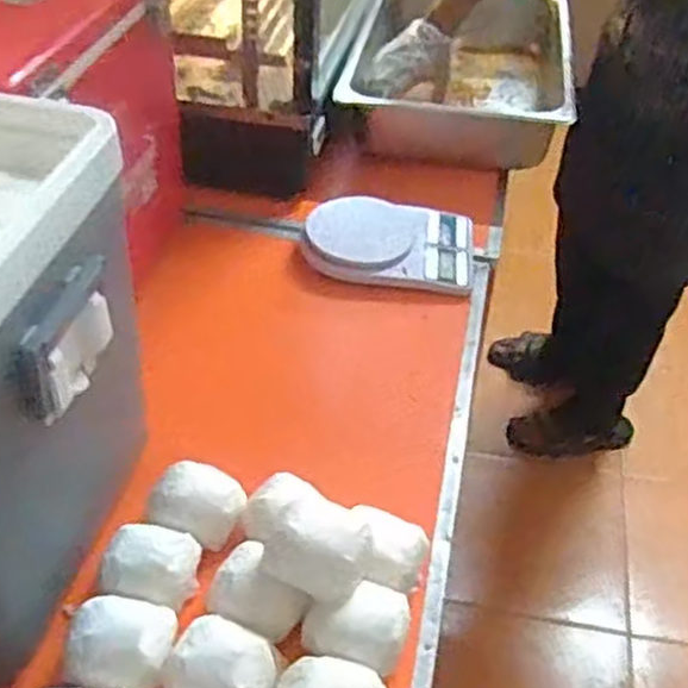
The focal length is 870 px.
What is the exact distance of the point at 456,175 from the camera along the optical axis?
4.148 feet

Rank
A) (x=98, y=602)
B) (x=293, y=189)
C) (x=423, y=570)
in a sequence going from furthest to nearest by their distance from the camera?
1. (x=293, y=189)
2. (x=423, y=570)
3. (x=98, y=602)

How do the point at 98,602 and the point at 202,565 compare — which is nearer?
the point at 98,602

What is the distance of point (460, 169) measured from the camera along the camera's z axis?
1260 millimetres

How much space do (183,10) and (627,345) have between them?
1.199 m

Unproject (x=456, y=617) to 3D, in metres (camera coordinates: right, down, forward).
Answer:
(0.211, 0.512, 1.602)

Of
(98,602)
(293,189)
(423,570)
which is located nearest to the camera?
(98,602)

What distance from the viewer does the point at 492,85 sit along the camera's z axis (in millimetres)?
1511

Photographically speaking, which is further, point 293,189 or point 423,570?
point 293,189

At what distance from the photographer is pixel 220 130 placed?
1229mm

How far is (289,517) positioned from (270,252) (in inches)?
19.37

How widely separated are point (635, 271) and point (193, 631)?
4.954ft

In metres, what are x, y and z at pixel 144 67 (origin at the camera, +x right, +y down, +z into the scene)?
(-0.208, -0.289, 0.932)

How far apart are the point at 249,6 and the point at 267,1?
27mm

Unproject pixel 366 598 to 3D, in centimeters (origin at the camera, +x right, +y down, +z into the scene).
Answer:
(1.9, 21.1, 71.3)

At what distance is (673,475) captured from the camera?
6.351ft

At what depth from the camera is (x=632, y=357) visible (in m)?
1.975

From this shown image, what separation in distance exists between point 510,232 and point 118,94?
1410 mm

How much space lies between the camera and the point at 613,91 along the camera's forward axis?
6.053 ft

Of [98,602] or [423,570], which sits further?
[423,570]

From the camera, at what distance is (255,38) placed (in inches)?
43.27

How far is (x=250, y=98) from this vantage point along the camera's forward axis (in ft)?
3.739

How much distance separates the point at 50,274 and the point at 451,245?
62.7cm
